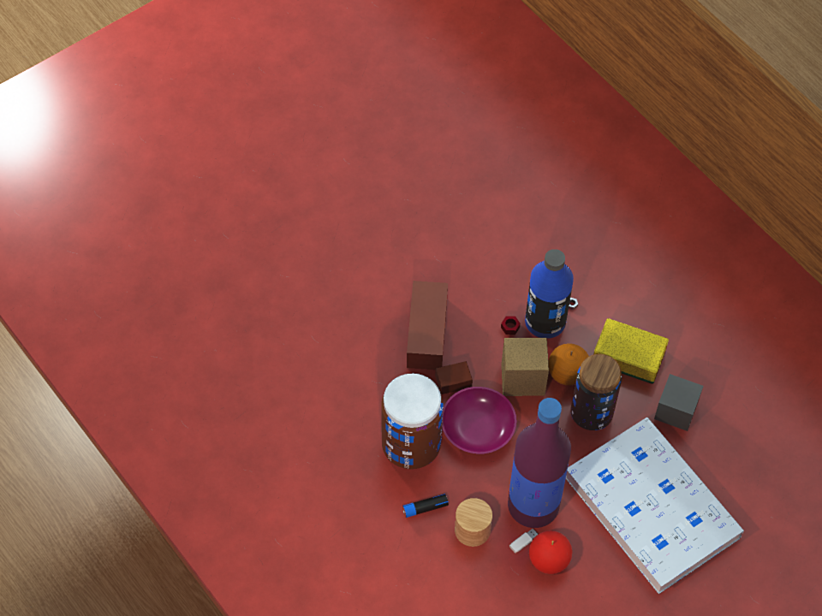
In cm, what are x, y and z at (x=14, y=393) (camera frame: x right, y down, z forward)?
(-78.4, 16.9, 338.5)

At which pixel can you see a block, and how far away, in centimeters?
(678,402), 252.8 centimeters

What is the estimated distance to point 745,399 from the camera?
2592mm

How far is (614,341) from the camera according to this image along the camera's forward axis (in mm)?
2598

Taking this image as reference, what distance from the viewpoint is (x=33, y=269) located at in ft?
8.86

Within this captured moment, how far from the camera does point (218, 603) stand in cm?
241.5

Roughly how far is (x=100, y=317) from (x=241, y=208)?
294mm

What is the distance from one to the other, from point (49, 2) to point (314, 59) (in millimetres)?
1218

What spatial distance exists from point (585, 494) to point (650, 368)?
0.23 m

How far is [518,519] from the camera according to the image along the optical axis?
2.48m

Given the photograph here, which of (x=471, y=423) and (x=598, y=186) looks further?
(x=598, y=186)

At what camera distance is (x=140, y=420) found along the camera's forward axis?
256.3 centimetres

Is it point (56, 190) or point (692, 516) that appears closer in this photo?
point (692, 516)

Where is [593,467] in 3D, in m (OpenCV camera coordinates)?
(0.267, 0.233, 2.499)

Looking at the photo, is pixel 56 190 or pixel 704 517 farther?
pixel 56 190

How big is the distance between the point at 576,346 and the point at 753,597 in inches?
17.71

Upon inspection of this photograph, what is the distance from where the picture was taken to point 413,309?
102.90 inches

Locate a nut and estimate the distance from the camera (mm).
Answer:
(510, 320), 2651 mm

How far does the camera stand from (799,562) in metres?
2.46
